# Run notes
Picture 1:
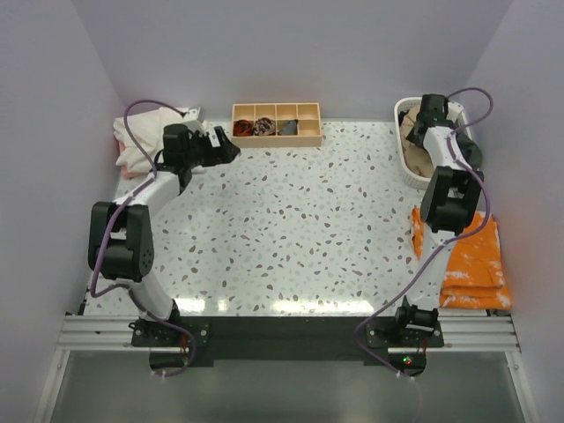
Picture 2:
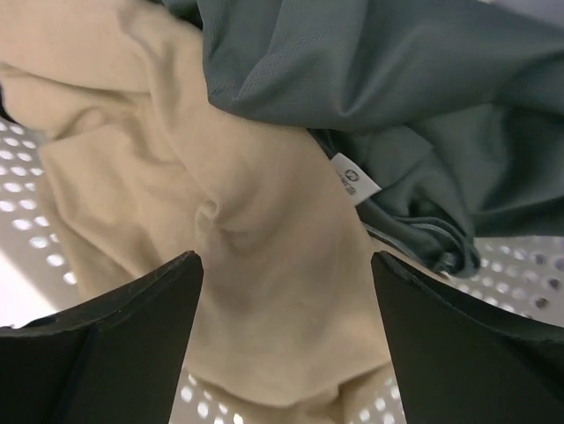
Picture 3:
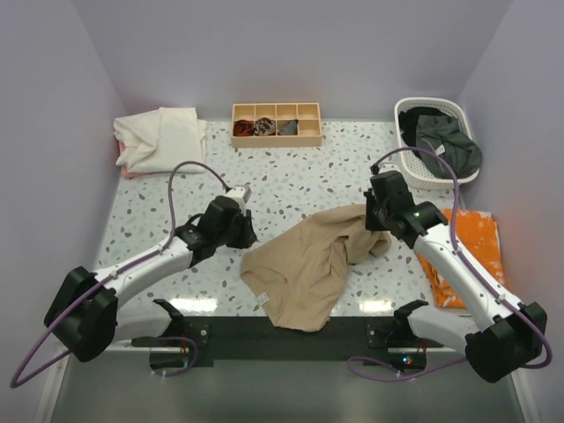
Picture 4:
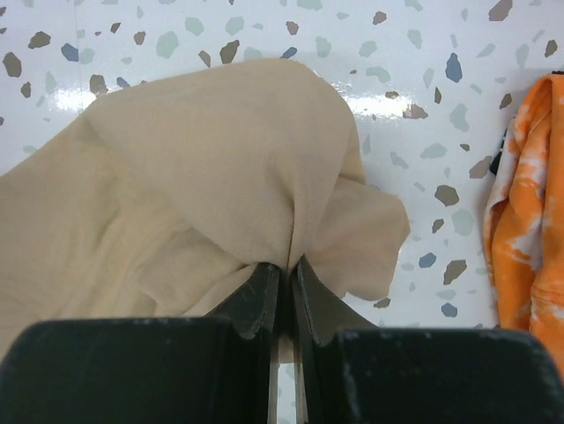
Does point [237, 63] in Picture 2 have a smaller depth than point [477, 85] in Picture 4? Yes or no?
Yes

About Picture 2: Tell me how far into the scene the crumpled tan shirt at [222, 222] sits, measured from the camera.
14.8 cm

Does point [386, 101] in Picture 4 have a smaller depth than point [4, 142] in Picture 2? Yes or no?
No

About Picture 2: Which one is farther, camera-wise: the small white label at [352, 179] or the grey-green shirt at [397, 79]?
The small white label

